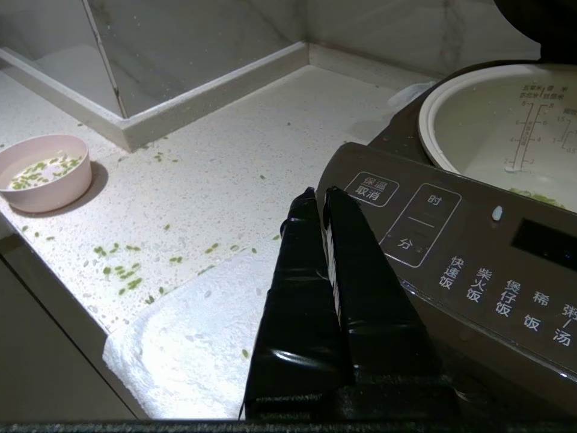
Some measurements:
Input: Is it the case that the point at [73, 273] is closer to the camera than the point at [169, 141]?
Output: Yes.
Input: Is it the case that the point at [384, 228] is closer to the camera than the point at [466, 306]?
Output: No.
Input: Is it the case that the point at [56, 258] is closer to the camera than the point at [190, 85]?
Output: Yes.
Input: Please determine how far apart the point at [119, 124] and the point at [190, 85] are.
Output: 13.0cm.
Input: At what distance from the camera does the point at [119, 124] appear?
Output: 56.0cm.
Input: What distance separates the point at [384, 228] from the point at [56, 258]?
Output: 39.5cm.
Input: Using depth, how far is the point at [169, 141] from the point at [73, 273]?
Output: 25.6cm.
